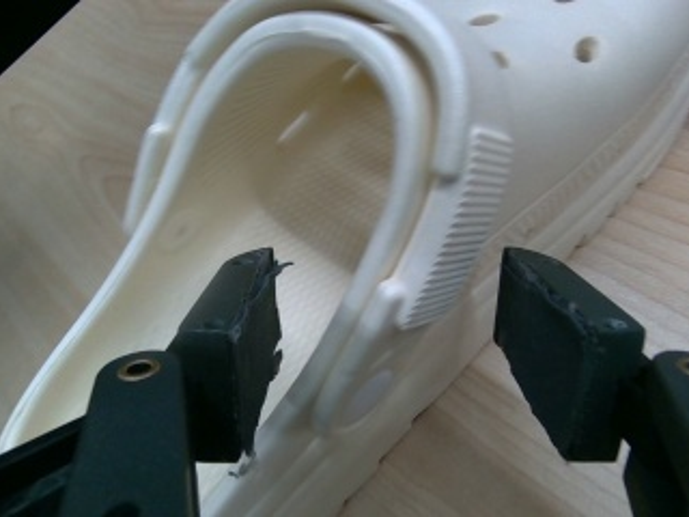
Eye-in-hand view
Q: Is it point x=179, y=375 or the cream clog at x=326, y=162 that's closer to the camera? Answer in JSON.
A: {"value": "point x=179, y=375"}
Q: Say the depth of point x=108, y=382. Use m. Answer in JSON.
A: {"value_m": 0.065}
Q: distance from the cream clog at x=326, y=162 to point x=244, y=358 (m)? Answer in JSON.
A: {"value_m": 0.136}
